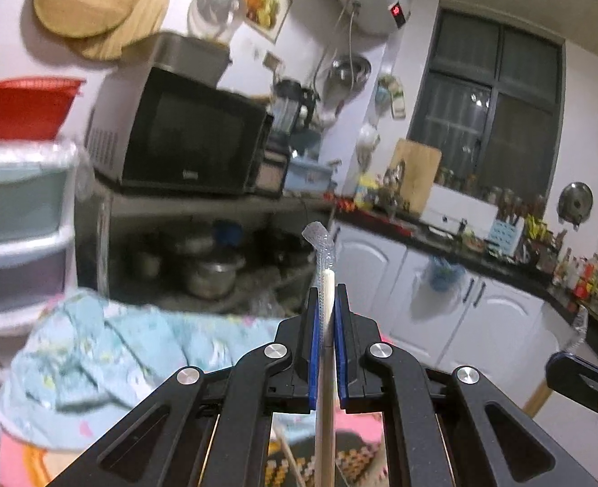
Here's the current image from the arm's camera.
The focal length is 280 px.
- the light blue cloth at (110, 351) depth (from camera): 0.34 meters.
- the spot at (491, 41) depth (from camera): 1.39 meters.
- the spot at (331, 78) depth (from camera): 1.54 meters.
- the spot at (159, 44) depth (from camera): 0.44 meters.
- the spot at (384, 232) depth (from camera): 1.37 meters.
